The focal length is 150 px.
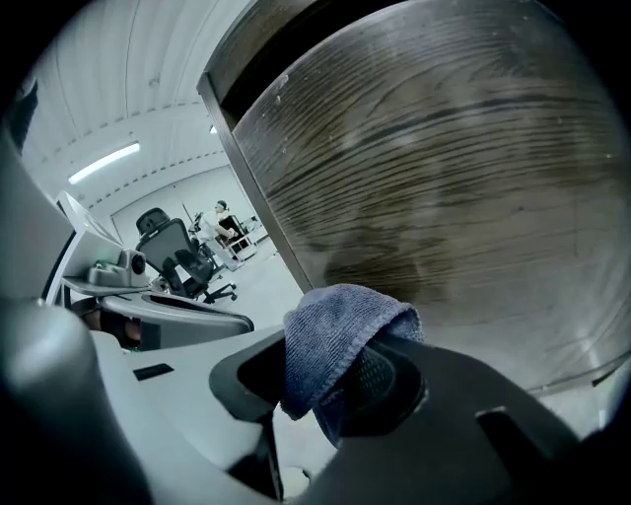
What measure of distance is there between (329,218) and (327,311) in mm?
55

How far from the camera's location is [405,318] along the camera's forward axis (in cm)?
7.8

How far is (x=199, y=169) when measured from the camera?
9.758 feet

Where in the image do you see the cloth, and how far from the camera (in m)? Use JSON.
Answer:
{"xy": [340, 334], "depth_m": 0.067}

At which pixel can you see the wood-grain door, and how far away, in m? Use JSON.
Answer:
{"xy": [443, 178], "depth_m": 0.052}

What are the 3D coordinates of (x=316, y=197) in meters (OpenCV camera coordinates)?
(0.000, -0.034, 0.089)

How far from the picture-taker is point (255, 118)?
0.248 feet

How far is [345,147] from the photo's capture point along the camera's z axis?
0.216 ft

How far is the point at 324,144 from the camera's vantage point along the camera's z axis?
70mm

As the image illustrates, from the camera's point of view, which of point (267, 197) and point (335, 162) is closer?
point (335, 162)

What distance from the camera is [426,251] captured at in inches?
2.87

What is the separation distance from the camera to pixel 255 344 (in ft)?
0.214

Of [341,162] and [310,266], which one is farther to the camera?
[310,266]

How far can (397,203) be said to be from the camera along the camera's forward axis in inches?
2.71

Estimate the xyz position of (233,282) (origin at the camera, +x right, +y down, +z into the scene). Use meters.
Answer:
(-1.253, 0.451, 2.022)

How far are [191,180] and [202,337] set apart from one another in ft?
15.159

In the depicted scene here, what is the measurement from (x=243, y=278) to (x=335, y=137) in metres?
2.274

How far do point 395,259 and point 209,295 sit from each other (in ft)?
6.564
